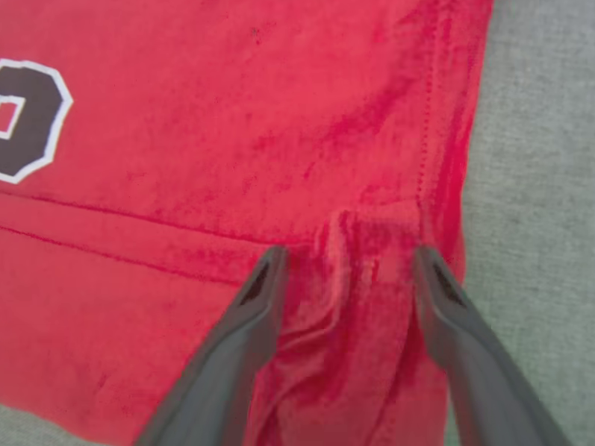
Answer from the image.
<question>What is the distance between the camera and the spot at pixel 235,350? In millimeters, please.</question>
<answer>78 millimeters.</answer>
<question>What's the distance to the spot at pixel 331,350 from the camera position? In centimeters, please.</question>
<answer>10.3 centimeters.</answer>
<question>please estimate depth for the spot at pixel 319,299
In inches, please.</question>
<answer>4.2 inches.</answer>
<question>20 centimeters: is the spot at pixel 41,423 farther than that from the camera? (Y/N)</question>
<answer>N.</answer>
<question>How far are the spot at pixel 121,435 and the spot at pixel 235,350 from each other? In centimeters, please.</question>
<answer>6.4 centimeters.</answer>
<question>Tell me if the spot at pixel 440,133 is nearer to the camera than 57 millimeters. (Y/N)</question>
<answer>N.</answer>
